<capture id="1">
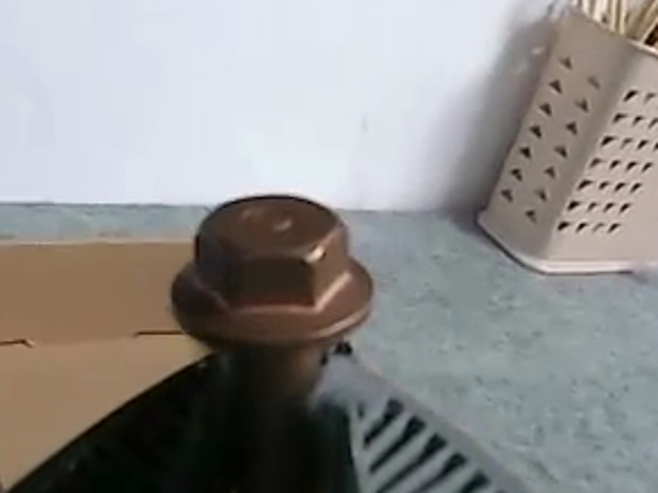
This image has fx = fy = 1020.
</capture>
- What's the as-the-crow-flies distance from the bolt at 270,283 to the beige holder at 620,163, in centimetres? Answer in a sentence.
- The bolt at 270,283 and the beige holder at 620,163 sit about 54.5 centimetres from each other.
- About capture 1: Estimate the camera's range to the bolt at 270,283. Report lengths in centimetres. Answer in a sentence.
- The z-distance from the camera to the bolt at 270,283 is 10.9 centimetres.
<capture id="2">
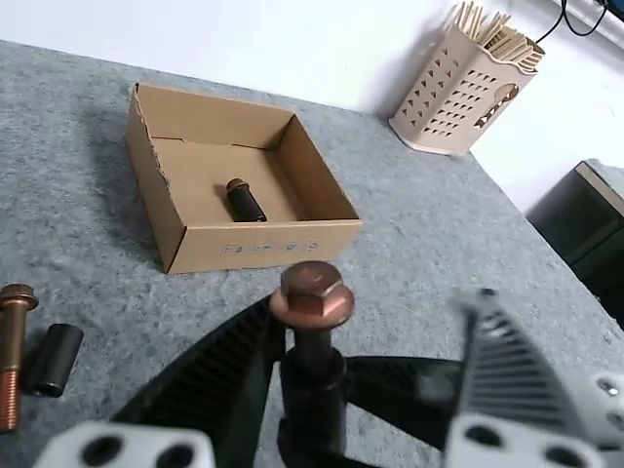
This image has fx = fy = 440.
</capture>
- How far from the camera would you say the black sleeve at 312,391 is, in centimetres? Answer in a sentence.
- The distance from the camera to the black sleeve at 312,391 is 11.2 centimetres.
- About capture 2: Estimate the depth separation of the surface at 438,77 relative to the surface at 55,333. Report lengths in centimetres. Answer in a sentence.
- Taking the surface at 55,333 as the reference, the surface at 438,77 is farther away by 35.1 centimetres.
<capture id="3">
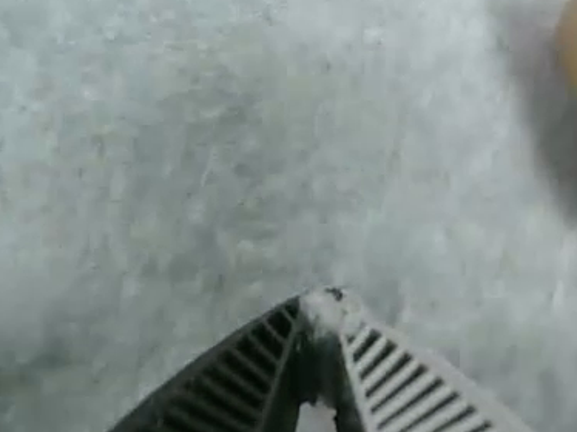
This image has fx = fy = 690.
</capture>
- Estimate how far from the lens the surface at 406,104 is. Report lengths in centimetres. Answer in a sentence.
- The surface at 406,104 appears at a camera distance of 33.7 centimetres.
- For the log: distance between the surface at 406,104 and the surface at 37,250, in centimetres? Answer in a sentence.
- The Euclidean distance from the surface at 406,104 to the surface at 37,250 measures 17.8 centimetres.
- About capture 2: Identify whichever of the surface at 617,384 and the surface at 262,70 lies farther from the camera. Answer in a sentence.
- Of the surface at 617,384 and the surface at 262,70, the one with the larger depth is the surface at 262,70.
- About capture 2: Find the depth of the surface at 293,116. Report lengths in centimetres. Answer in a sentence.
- The depth of the surface at 293,116 is 43.2 centimetres.
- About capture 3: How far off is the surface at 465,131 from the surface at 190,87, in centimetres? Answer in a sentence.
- Going straight from the surface at 190,87 to the surface at 465,131 covers 13.5 centimetres.
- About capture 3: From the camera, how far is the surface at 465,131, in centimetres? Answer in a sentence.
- The distance from the camera to the surface at 465,131 is 32.6 centimetres.
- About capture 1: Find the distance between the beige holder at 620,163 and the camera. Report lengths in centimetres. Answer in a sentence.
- The depth of the beige holder at 620,163 is 62.0 centimetres.
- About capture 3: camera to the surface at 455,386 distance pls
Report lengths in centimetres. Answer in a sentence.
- The surface at 455,386 appears at a camera distance of 9.9 centimetres.
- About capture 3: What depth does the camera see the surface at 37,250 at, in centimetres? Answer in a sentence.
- Relative to the camera, the surface at 37,250 sits at a depth of 29.2 centimetres.
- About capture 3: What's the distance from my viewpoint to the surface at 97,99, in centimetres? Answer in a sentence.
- The z-distance from the camera to the surface at 97,99 is 33.8 centimetres.
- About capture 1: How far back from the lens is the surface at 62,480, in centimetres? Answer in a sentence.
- The camera depth at the surface at 62,480 is 10.5 centimetres.
